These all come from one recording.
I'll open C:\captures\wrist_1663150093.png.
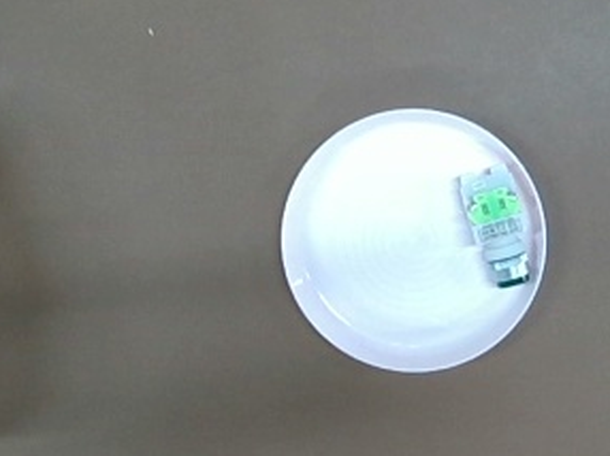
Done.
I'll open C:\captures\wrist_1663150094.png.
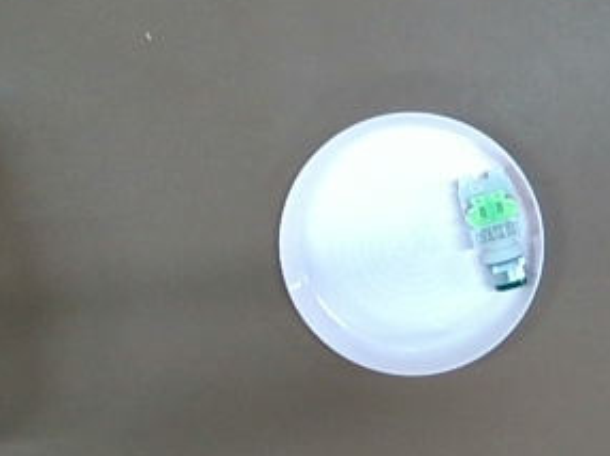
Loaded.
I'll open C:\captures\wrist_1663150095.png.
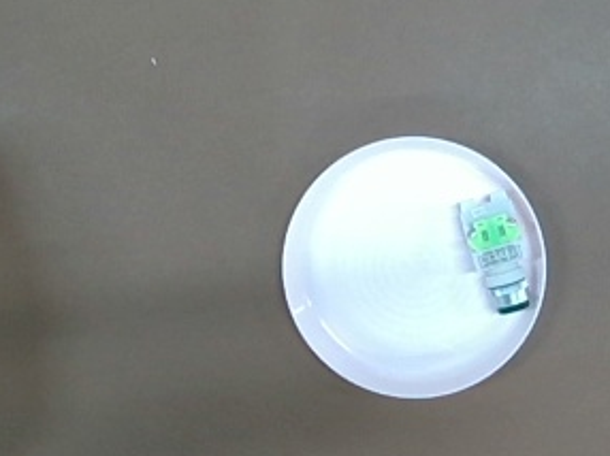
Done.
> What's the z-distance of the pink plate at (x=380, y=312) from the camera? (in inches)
23.3
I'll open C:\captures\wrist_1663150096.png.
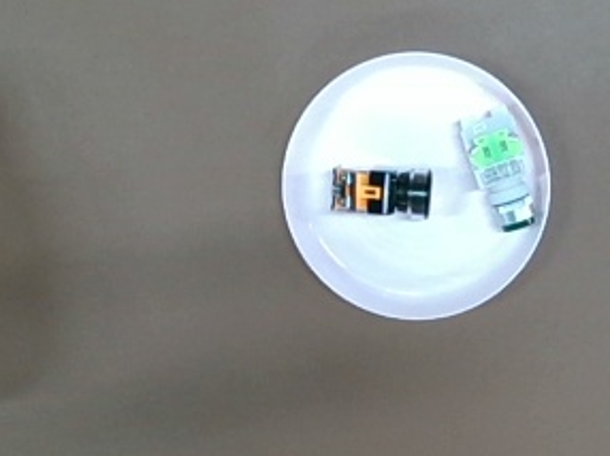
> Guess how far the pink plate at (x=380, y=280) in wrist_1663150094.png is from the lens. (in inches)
23.2
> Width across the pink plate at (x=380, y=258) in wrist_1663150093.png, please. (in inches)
7.3
